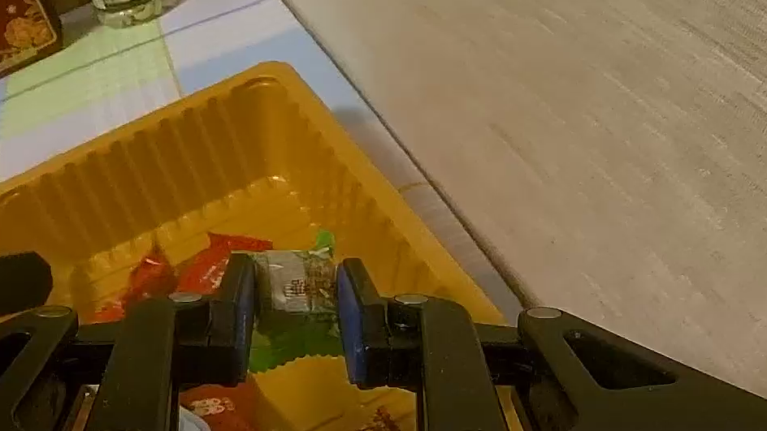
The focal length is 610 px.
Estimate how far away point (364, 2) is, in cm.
36.5
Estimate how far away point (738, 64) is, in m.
0.113
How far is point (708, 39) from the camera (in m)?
0.120
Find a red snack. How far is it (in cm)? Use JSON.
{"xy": [204, 269], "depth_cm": 30.5}
